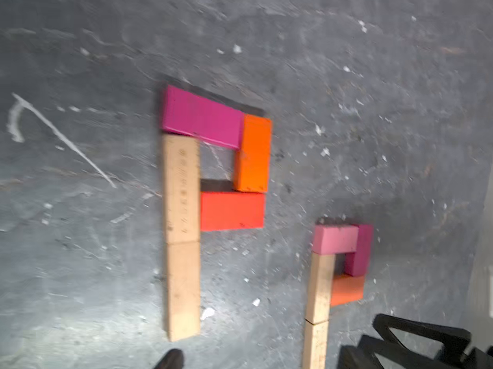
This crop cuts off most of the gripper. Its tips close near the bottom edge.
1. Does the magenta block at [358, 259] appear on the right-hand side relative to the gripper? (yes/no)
yes
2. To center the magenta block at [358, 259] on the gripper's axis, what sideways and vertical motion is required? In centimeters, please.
12.0 cm to the right, then 10.5 cm down
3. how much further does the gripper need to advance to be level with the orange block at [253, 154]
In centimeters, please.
16.0 cm
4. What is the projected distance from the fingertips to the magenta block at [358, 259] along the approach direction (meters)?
0.207 m
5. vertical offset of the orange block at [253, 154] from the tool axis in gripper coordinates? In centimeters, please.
3.0 cm up
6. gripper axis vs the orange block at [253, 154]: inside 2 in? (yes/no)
yes
